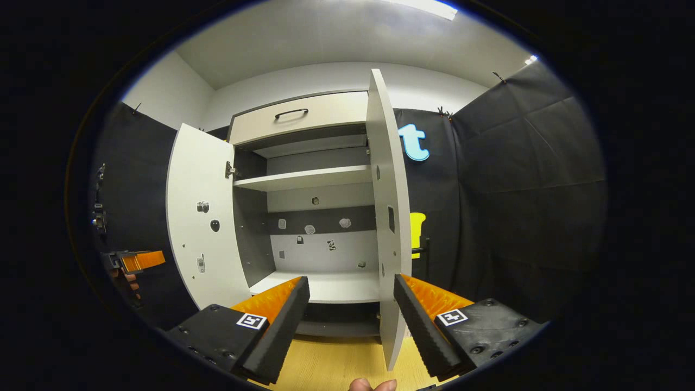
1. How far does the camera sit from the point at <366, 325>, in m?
As far as I can tell, the point at <366, 325> is 0.586 meters from the camera.
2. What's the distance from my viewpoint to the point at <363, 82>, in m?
From the lens, the point at <363, 82> is about 1.172 meters away.
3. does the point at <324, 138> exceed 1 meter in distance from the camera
no
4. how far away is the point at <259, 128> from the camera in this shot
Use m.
The depth of the point at <259, 128> is 0.490 meters.
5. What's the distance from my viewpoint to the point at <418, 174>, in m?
The distance between the lens and the point at <418, 174> is 0.996 meters.
